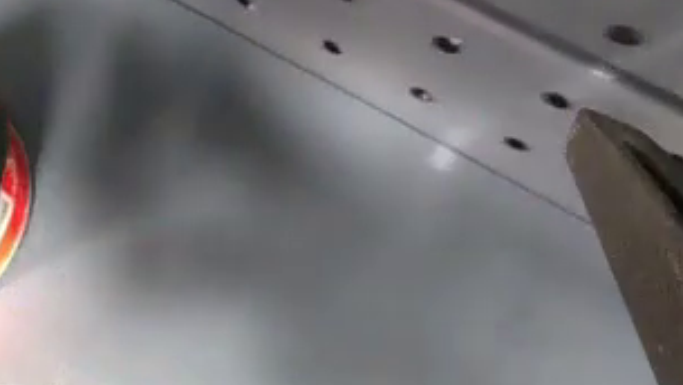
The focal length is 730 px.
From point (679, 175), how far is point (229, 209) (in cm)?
10.8

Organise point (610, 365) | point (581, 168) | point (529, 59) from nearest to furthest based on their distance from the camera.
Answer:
1. point (581, 168)
2. point (529, 59)
3. point (610, 365)

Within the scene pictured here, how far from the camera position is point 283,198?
187mm

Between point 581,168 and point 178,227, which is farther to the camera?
point 178,227

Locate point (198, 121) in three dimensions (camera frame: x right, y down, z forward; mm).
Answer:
(-39, -19, 192)

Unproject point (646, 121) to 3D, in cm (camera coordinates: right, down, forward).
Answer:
(5.8, -1.4, 15.0)

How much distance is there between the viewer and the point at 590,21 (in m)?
0.13

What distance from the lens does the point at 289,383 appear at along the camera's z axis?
17.4 cm

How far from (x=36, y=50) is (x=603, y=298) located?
0.16 metres

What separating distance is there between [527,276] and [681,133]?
53mm

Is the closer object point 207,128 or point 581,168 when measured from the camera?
point 581,168

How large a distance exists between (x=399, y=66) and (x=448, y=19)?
25 mm

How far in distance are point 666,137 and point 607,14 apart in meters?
0.03

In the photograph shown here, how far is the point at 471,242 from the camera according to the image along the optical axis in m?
0.19

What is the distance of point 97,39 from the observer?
199 mm

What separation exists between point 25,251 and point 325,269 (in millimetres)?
77

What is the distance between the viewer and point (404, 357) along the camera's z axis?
0.583ft

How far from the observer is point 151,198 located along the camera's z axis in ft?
0.61

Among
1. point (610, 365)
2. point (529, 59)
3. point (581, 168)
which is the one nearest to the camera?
point (581, 168)

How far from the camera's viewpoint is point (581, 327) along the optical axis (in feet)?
0.60

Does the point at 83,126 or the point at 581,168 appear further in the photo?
the point at 83,126

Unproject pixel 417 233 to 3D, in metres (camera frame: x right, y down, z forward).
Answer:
(0.018, 0.010, 0.186)

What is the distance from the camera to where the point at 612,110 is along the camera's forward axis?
0.498 ft
